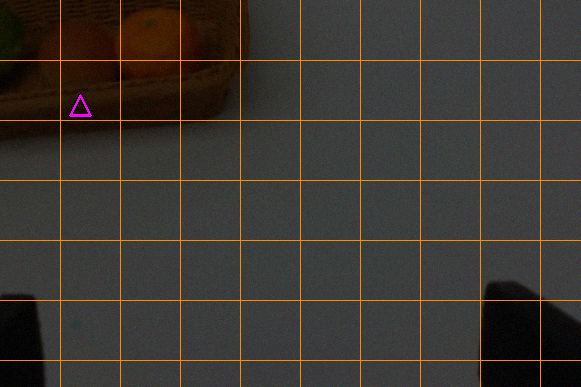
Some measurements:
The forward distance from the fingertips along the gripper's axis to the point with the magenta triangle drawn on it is 38.5 centimetres.
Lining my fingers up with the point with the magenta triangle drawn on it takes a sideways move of 12.6 centimetres to the left.
